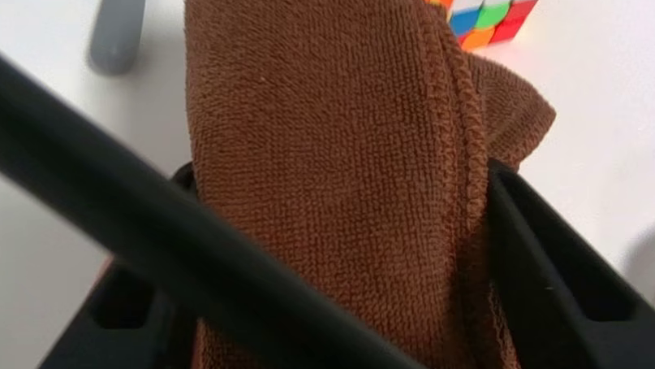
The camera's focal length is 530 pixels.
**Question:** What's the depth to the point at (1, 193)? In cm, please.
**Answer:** about 25.2 cm

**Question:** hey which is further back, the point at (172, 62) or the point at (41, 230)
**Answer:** the point at (172, 62)

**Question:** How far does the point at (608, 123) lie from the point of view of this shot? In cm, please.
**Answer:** about 28.9 cm

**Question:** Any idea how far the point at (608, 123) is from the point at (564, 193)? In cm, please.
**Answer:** about 5.1 cm

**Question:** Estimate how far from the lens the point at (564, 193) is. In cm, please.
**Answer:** about 27.2 cm

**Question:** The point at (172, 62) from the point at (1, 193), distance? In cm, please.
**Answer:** about 11.2 cm

